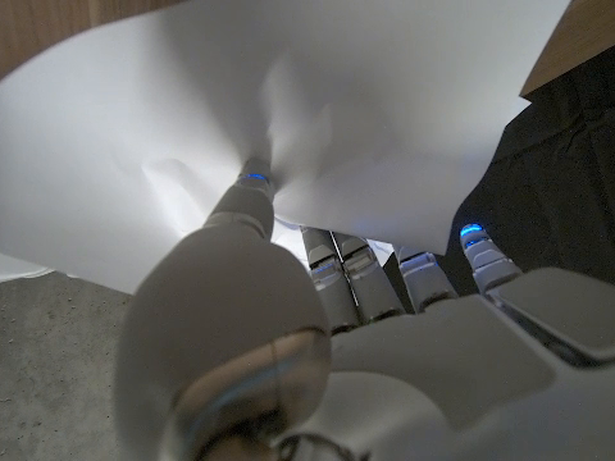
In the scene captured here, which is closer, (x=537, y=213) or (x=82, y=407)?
(x=537, y=213)

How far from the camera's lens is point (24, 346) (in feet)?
2.12

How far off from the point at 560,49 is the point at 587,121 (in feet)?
0.62

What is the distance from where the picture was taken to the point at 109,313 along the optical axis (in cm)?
74.3

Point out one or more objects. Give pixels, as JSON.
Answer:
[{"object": "paper", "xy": [159, 141]}]

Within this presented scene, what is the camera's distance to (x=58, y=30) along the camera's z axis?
0.823ft

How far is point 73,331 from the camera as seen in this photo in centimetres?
69.9

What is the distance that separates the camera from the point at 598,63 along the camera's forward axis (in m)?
0.48

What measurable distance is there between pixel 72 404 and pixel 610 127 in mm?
1220

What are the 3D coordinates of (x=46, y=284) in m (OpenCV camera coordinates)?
(-0.624, 0.121, 0.690)

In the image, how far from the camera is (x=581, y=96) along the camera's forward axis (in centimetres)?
50.8

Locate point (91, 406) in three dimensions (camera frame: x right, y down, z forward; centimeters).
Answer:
(-52.5, 39.5, 68.5)

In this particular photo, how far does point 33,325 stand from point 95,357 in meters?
0.14

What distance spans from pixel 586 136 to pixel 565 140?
0.03m

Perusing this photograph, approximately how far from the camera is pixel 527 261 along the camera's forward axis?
24.27 inches

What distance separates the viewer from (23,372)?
25.12 inches

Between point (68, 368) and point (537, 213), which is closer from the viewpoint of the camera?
point (537, 213)
